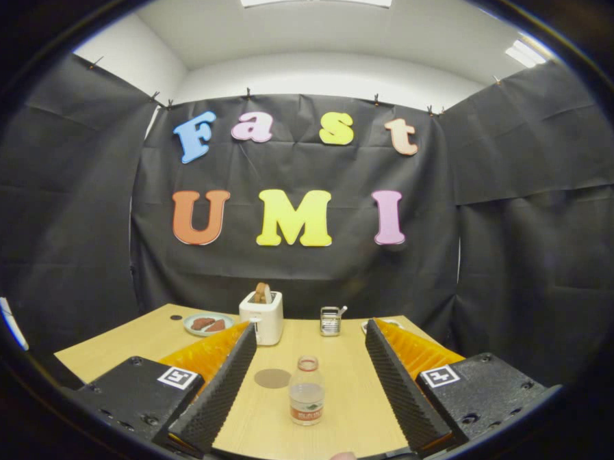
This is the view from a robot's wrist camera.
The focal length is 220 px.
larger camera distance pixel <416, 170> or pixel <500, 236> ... pixel <416, 170>
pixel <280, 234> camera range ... 1.05 meters
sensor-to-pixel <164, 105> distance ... 1.17 meters
